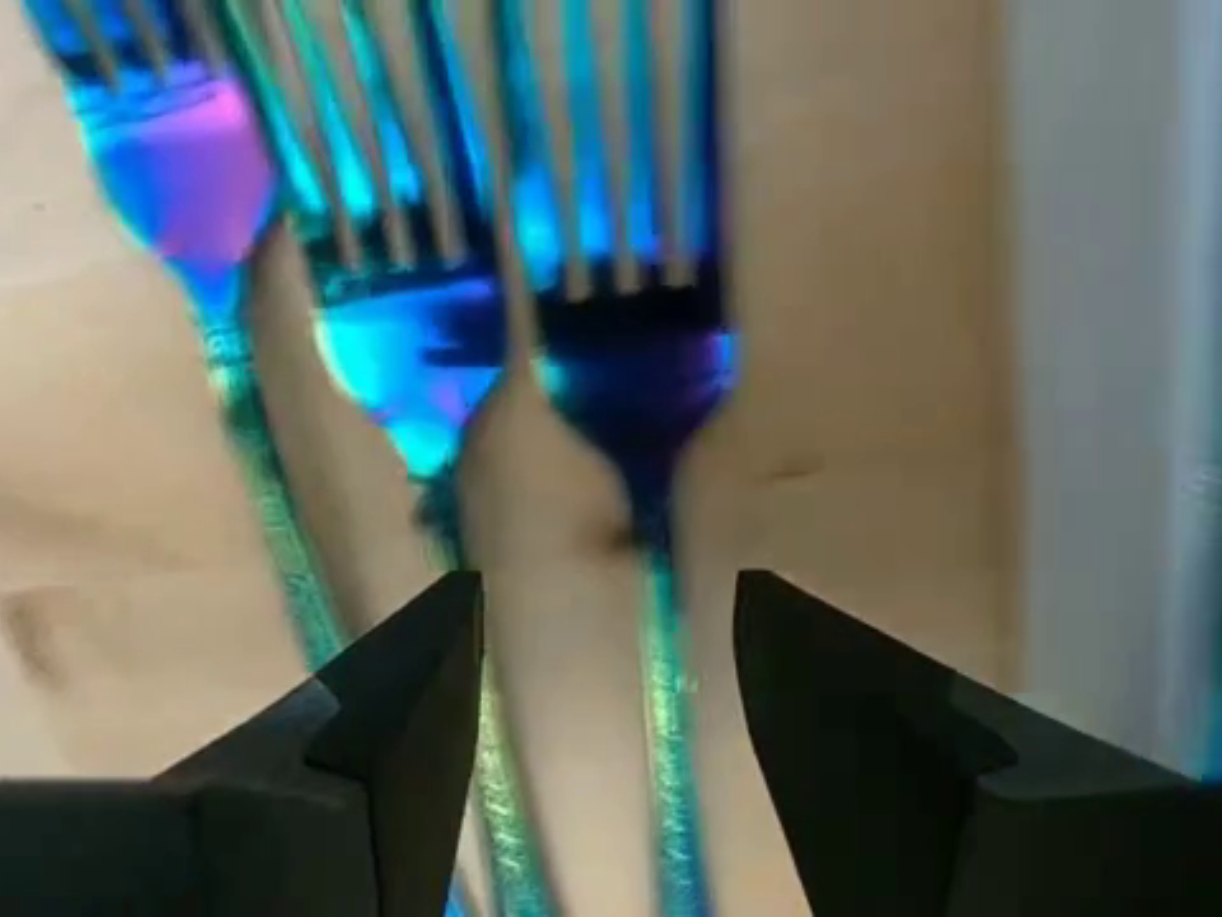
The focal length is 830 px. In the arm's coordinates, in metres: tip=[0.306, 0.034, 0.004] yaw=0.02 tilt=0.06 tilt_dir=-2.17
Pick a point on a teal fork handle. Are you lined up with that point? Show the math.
Teal fork handle: pixel (441, 520)
Spot straight below the gripper: (609, 576)
Error right in the image ≈ -0.024 m
Error up in the image ≈ 0.008 m
Image right, in the arm's axes = (cos(yaw), sin(yaw)) = (cos(0.02), sin(0.02)) = (1.000, 0.020)
Image up, in the arm's axes = (-sin(yaw), cos(yaw)) = (-0.020, 1.000)
Move = error right * image right + error up * image up = -0.024 * (1.000, 0.020) + 0.008 * (-0.020, 1.000) = (-0.024, 0.008) m
Goal = tip + move = (0.306, 0.034) + (-0.024, 0.008) = (0.282, 0.042) m
Distance to move = sqrt((-0.024)^2 + 0.008^2) = 0.025 m
Lined up (within 0.02 m)? 0.025 >= 0.02, so no
